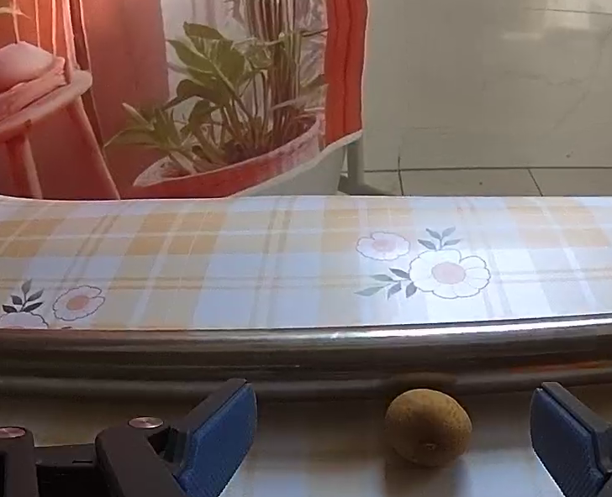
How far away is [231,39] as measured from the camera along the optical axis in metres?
0.859

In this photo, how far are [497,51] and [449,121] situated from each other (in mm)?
186

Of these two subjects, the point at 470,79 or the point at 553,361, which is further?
the point at 470,79

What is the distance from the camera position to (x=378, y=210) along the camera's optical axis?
13.95 inches

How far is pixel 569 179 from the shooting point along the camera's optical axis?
4.370ft

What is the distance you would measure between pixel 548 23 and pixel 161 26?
2.704 feet

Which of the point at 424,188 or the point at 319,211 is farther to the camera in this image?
the point at 424,188

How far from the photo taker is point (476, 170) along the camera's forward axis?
1372mm

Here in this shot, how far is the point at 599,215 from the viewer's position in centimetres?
33.6

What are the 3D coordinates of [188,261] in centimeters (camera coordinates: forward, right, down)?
(32.2, -6.1, 0.7)

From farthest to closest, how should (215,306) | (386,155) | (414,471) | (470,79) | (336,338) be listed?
(386,155) → (470,79) → (215,306) → (336,338) → (414,471)

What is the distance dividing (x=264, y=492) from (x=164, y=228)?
187mm

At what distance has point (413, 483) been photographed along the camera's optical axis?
0.656 feet

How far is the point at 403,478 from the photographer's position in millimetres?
203

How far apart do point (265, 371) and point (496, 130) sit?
121.8cm

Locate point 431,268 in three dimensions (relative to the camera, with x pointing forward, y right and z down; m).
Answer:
(0.301, 0.061, 0.010)

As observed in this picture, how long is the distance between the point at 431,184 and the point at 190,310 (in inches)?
44.10

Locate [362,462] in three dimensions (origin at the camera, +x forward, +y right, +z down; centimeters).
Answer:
(20.9, 1.8, 7.4)

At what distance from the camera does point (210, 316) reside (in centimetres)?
28.3

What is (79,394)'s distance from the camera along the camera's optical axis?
0.232 m

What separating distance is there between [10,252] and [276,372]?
8.08 inches

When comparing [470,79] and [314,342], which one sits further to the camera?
[470,79]

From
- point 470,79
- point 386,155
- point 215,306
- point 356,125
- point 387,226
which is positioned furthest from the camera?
point 386,155
